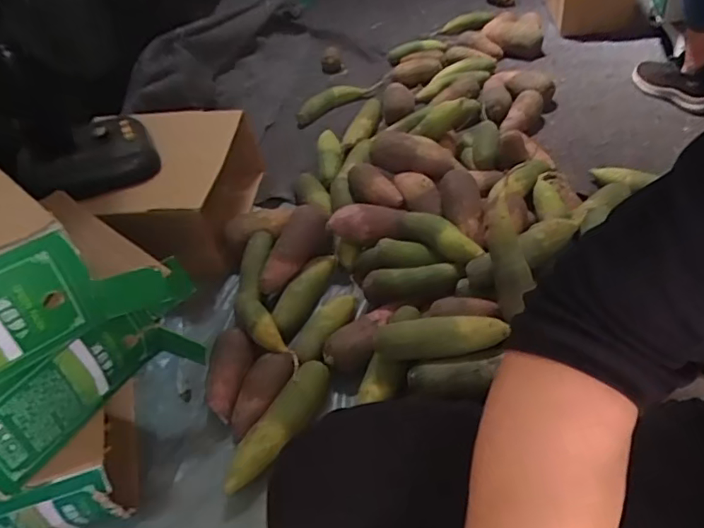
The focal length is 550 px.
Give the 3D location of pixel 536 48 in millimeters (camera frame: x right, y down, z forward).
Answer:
(551, -642, 1599)

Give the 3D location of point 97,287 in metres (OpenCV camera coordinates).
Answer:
(-0.289, 0.027, 0.652)

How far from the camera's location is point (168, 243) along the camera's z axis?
102.1 cm

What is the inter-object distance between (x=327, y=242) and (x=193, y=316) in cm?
30.6

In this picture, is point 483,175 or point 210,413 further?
point 483,175

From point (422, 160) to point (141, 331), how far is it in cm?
62.7

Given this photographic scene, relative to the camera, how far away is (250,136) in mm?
1281

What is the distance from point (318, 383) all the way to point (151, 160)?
0.601 meters

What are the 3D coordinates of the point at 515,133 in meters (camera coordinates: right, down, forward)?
(0.361, -0.286, 1.186)

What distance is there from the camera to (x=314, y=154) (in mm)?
1613

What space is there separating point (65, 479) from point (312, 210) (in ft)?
1.864

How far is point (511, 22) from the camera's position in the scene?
1702mm

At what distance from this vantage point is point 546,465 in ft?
0.759

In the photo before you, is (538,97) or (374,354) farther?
(538,97)

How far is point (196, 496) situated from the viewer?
813mm

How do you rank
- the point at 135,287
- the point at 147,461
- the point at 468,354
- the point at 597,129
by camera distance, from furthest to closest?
the point at 597,129 → the point at 147,461 → the point at 468,354 → the point at 135,287

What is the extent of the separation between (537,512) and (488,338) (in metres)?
0.571

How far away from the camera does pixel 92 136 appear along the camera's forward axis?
3.619ft

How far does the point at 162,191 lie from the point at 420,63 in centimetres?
87.8

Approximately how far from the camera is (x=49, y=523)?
2.414 feet

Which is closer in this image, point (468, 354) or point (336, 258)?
point (468, 354)

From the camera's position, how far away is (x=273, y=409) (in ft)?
2.631

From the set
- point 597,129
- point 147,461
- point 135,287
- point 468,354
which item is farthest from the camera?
point 597,129
